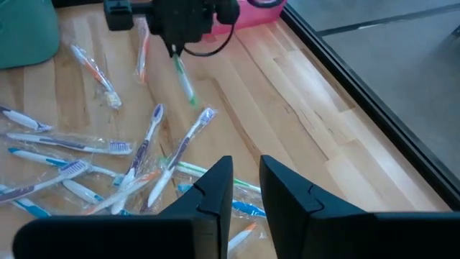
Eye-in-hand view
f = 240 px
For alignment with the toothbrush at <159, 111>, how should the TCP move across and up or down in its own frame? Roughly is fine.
left: 121 millimetres, then down: 51 millimetres
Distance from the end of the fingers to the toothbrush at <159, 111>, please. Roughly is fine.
289 millimetres
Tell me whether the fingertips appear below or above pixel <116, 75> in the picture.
below
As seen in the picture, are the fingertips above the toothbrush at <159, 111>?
no
